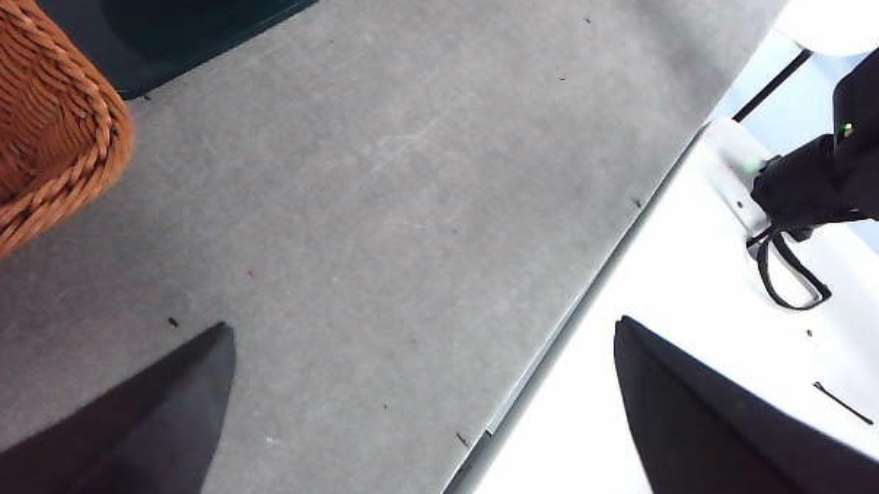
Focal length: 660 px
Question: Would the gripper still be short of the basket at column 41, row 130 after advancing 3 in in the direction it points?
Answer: yes

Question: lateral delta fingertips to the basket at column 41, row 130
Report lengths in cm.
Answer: For the basket at column 41, row 130: 17.3 cm to the left.

